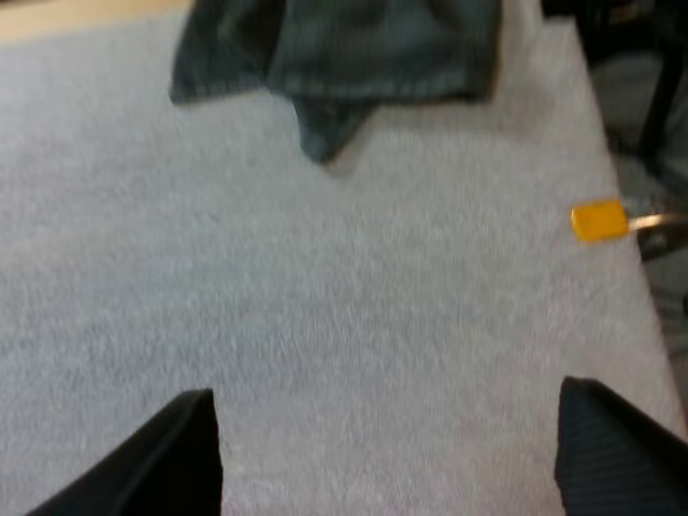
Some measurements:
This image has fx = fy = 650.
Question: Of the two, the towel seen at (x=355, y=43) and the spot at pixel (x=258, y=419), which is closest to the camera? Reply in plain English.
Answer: The towel seen at (x=355, y=43) and the spot at pixel (x=258, y=419) differ in depth, and the closer of them is the spot at pixel (x=258, y=419).

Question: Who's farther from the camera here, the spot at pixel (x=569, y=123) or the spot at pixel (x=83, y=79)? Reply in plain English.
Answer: Ranking the spot at pixel (x=569, y=123) and the spot at pixel (x=83, y=79) by depth, the farther comes out as the spot at pixel (x=83, y=79).

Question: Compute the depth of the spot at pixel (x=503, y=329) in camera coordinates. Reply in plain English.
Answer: The distance from the camera to the spot at pixel (x=503, y=329) is 0.433 meters.

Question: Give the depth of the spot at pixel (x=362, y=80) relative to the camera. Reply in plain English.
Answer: Along the camera's viewing axis, the spot at pixel (x=362, y=80) is 0.506 meters out.

